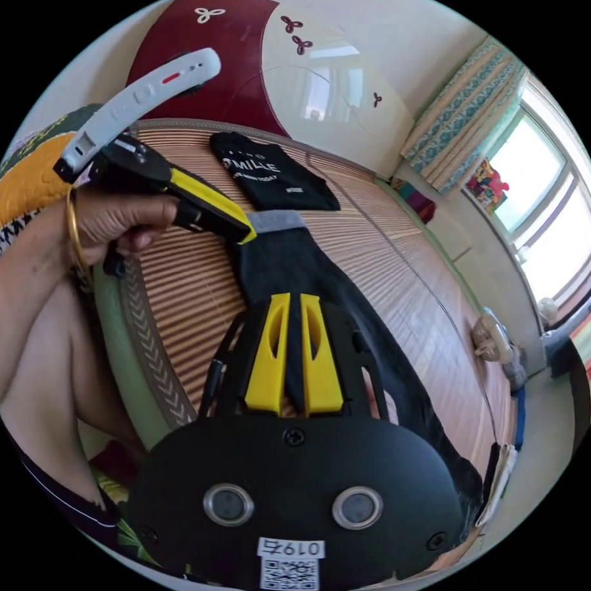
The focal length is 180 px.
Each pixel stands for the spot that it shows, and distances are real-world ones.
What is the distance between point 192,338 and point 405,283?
696 millimetres

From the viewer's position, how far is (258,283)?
320 millimetres

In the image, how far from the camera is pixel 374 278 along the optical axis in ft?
1.725

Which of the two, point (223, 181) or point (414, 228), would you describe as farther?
point (414, 228)

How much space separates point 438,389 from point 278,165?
3.291 feet

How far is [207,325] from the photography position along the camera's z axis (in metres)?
0.265

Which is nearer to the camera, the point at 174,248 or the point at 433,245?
the point at 174,248

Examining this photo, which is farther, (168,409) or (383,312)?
(383,312)

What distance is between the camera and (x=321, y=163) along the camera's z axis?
1.005 metres

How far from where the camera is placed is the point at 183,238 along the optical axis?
0.318 m

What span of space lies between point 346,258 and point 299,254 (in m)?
0.182

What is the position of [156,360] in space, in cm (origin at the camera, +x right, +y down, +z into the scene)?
(-20.4, 9.5, 20.9)

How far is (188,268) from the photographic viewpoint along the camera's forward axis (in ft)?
0.968

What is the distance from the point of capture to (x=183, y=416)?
0.189 m

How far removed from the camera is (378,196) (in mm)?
1209

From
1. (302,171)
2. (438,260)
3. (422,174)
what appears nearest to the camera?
(302,171)

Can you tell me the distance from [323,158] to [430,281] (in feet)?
3.358

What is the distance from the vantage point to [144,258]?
26.0cm

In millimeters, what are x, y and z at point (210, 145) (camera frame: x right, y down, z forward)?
(-348, -610, 535)

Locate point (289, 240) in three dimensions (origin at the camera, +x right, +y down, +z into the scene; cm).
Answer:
(-1.4, -12.7, 40.8)

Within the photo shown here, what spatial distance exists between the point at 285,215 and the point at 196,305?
0.961 ft

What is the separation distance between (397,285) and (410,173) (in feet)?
6.390

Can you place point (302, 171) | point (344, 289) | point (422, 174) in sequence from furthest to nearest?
1. point (422, 174)
2. point (302, 171)
3. point (344, 289)
